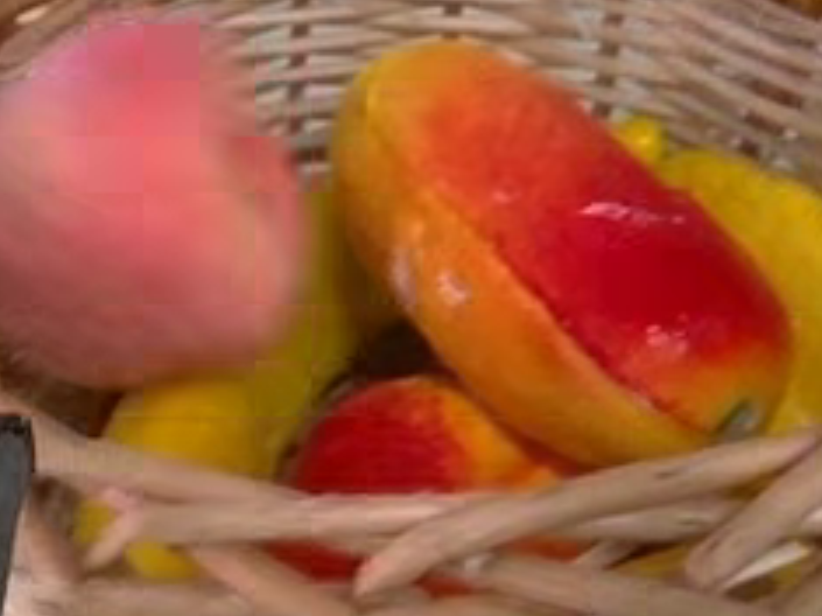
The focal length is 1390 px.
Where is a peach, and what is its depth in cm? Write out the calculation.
Pixel: (596, 309)
Endpoints: (445, 364), (642, 166)
Size in the image = √((642 − 445)² + (364 − 166)²) = 279 px
Physical size ≈ 4.4 cm
Depth = focal length × physical size / size in the image = 1390 × 4.4 / 279 = 21.9 cm
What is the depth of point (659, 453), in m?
0.20
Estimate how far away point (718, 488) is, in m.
0.13
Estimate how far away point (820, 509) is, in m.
0.13
